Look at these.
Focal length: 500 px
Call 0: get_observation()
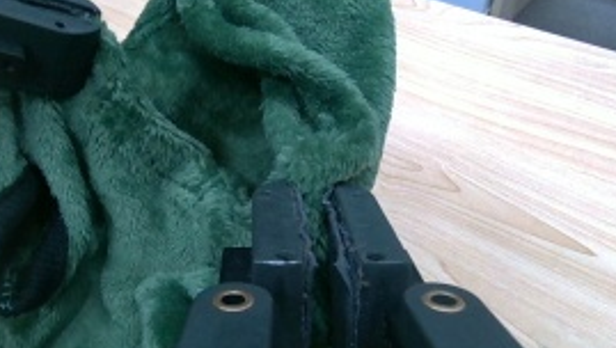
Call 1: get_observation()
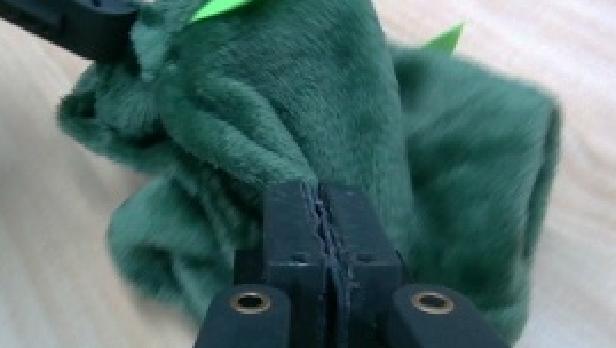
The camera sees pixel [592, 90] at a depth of 8.5 in.
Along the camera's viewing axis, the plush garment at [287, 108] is 4.9 in out.
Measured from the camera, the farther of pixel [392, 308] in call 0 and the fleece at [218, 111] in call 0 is the fleece at [218, 111] in call 0.
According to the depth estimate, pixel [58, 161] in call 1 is 9.3 in from the camera.
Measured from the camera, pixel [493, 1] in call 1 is 10.1 in away.
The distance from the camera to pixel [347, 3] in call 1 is 4.9 in.
